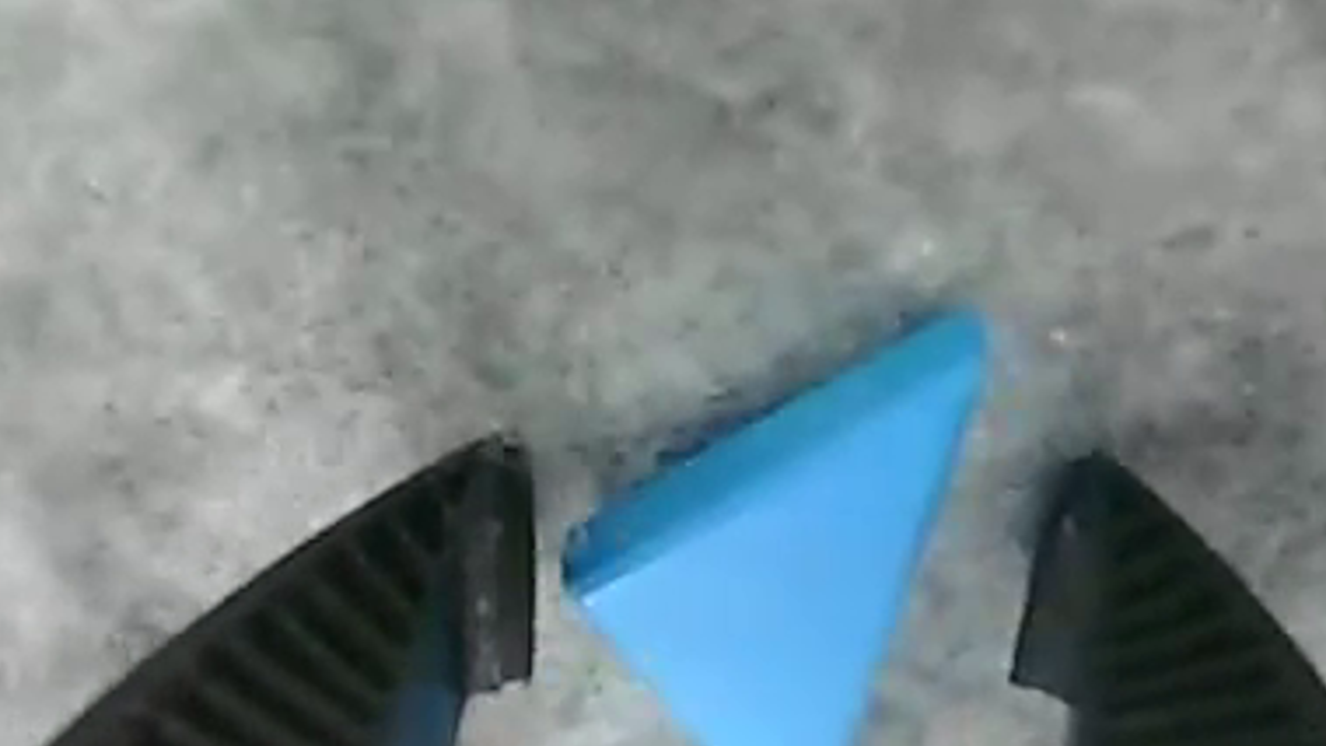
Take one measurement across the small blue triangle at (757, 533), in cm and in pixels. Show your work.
True span ≈ 2.1 cm
Edge pixels: (633, 486), (908, 590)
Span in the image = √((908 − 633)² + (590 − 486)²) = 294 px
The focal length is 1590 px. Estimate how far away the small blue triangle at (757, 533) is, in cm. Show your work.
Distance from the camera = focal length × true span ÷ span in the image = 1590 × 2.1 ÷ 294 = 11.4 cm
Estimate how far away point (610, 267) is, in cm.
11.2
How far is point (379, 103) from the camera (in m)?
0.107
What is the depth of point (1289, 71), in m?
0.103
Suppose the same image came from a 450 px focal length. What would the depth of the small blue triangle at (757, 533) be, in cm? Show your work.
Distance from the camera = focal length × true span ÷ span in the image = 450 × 2.1 ÷ 294 = 3.2 cm
